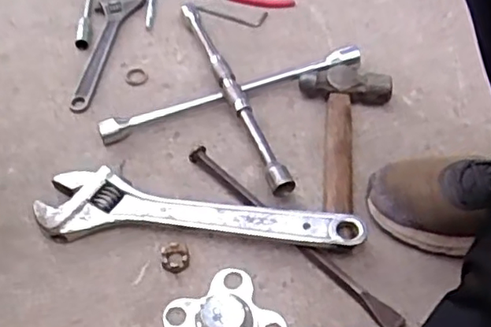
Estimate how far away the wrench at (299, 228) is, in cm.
68.7
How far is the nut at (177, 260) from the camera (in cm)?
66.4
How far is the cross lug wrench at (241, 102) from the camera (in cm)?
77.7
